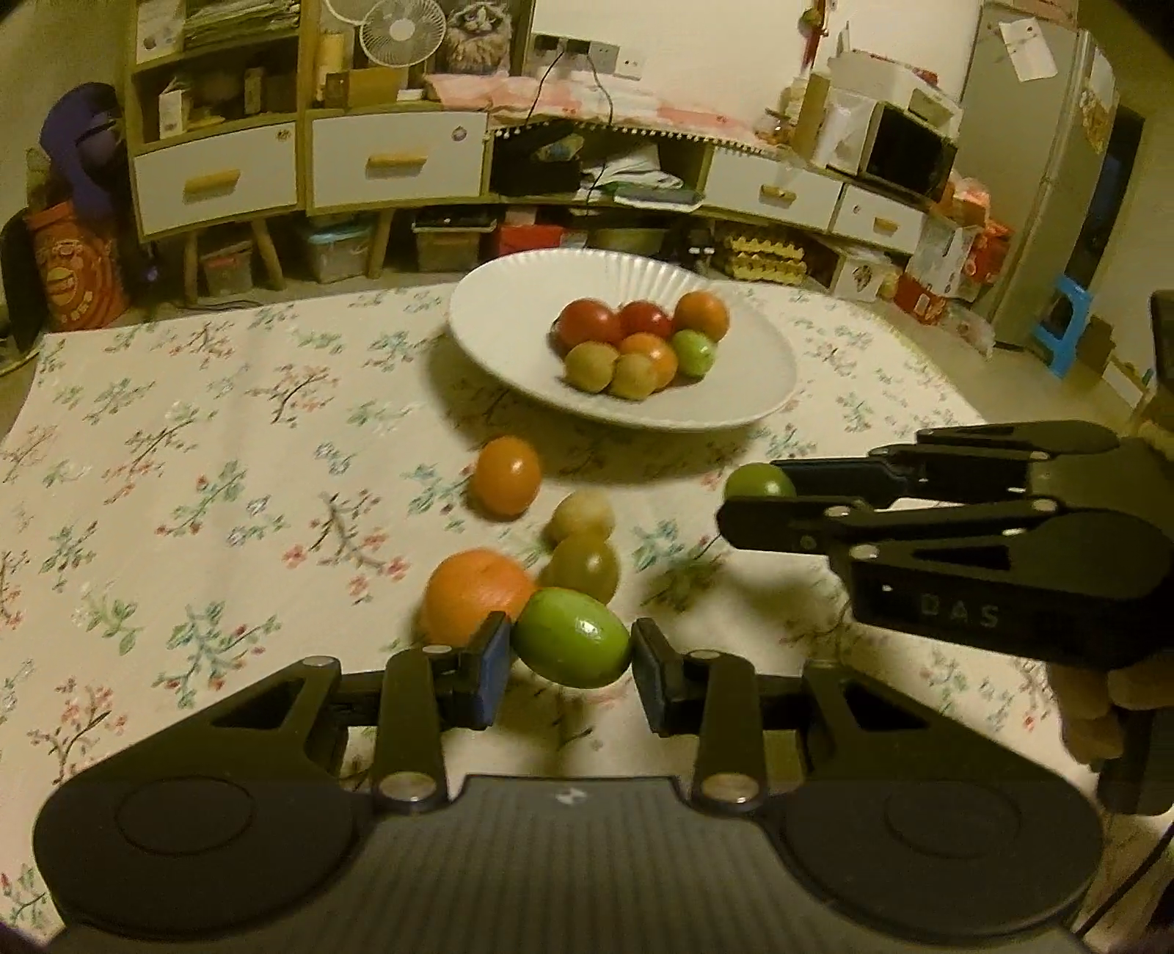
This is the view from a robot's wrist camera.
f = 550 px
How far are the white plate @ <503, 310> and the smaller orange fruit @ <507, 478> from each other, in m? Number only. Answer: 0.140
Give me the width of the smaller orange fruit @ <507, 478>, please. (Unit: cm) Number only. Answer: 2.9
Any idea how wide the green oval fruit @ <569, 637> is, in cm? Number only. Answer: 3.2
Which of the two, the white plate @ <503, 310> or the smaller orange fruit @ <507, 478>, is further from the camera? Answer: white plate
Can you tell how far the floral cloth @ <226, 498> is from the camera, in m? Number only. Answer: 0.218
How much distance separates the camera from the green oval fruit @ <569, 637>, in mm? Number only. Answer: 139
